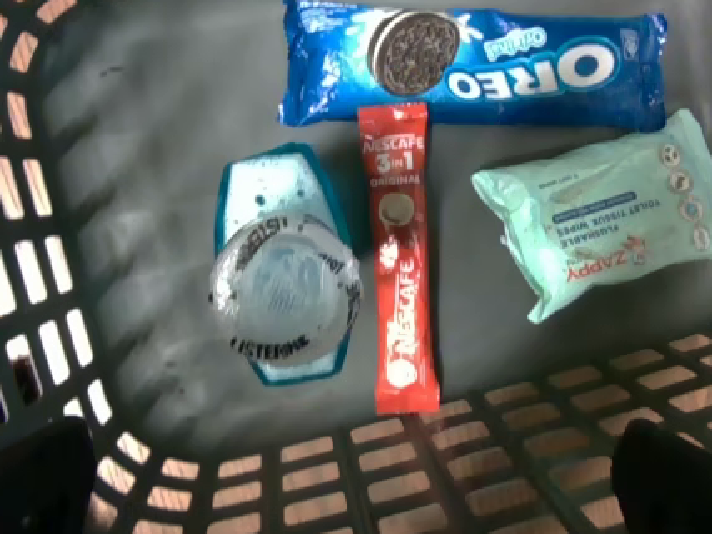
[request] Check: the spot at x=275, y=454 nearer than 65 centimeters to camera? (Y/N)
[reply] Y
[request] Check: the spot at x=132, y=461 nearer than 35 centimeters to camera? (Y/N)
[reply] Y
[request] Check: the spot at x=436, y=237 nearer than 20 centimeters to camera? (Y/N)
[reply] N
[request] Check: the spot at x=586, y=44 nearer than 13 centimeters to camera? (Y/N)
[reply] N
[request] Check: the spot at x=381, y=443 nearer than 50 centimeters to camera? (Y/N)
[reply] Y
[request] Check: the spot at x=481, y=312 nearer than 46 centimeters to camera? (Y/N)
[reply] Y
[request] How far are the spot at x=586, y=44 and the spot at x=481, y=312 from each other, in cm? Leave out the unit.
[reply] 14.6
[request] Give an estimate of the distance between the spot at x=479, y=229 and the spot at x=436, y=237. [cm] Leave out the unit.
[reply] 2.4
